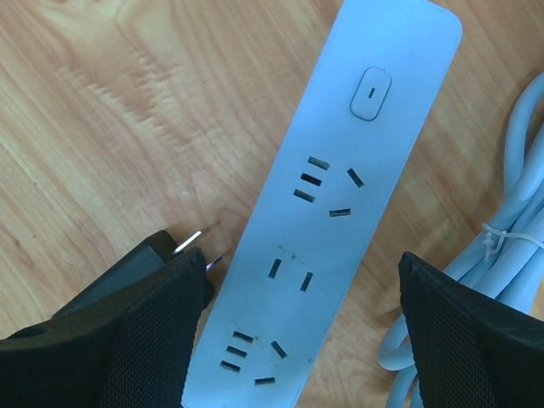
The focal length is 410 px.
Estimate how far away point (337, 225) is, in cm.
14.9
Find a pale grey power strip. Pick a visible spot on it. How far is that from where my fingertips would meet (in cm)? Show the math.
Where the fingertips would meet: at (298, 261), depth: about 14.9 cm
Pale grey power strip: at (393, 40), depth: about 14.4 cm
Forward = object depth - fingertip depth = 14.4 - 14.9 = -0.5 cm
Right of the fingertips: about 3.3 cm
Down from the fingertips: about -7.8 cm
Distance = sqrt(forward^2 + right^2 + down^2) = sqrt((-0.5)^2 + 3.3^2 + (-7.8)^2) = 8.5 cm
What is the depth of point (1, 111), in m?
0.169
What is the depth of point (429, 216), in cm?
17.9
